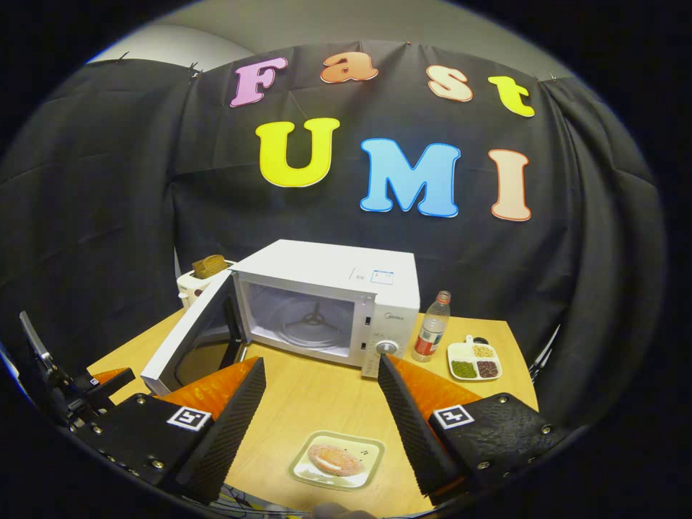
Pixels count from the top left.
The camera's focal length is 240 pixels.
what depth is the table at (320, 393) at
approx. 0.421 metres
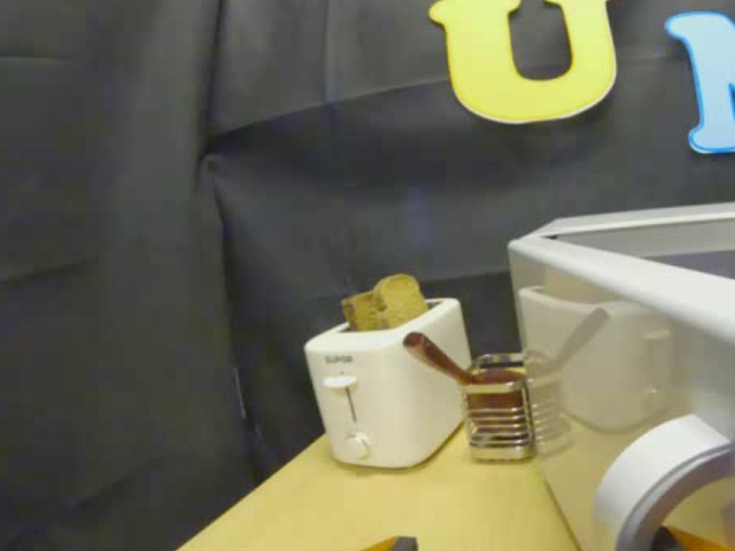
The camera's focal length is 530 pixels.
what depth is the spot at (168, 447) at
approx. 0.857 metres
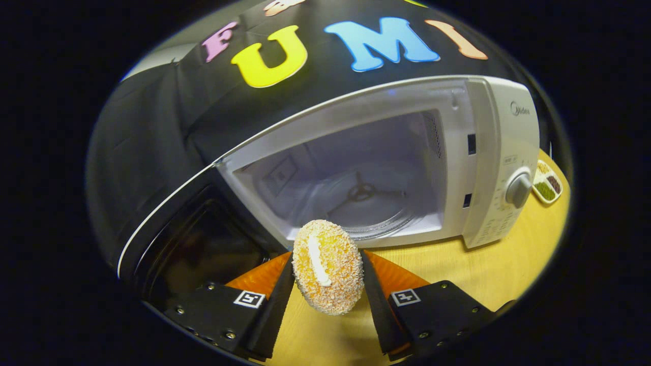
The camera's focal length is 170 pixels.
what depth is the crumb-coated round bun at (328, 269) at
approx. 0.102 metres
